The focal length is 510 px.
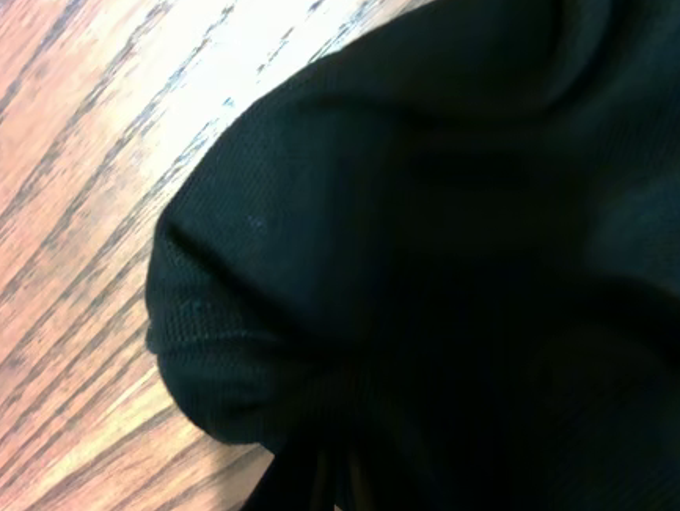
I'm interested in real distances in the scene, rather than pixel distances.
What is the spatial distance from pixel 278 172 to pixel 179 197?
0.019 meters

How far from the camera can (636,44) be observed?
7.7 cm

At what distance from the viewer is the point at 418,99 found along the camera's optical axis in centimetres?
8.2

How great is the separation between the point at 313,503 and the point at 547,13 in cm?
7.7

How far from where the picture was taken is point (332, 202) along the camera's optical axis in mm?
89

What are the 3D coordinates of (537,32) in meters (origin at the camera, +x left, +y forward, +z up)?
(-0.031, 0.078, 0.035)

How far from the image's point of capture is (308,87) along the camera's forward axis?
8.4cm

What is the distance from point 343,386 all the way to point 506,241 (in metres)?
0.039

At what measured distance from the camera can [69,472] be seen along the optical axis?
0.111m

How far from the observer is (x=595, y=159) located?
0.083m

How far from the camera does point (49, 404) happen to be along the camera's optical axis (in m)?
0.108

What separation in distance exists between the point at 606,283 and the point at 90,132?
0.096 metres

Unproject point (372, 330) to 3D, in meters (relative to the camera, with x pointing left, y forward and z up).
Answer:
(-0.006, 0.095, -0.014)

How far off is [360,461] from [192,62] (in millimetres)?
70

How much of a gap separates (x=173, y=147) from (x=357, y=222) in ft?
0.117

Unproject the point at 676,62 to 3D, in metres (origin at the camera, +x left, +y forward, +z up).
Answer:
(-0.052, 0.078, 0.030)

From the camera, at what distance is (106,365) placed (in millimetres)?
104

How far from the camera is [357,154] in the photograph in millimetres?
86
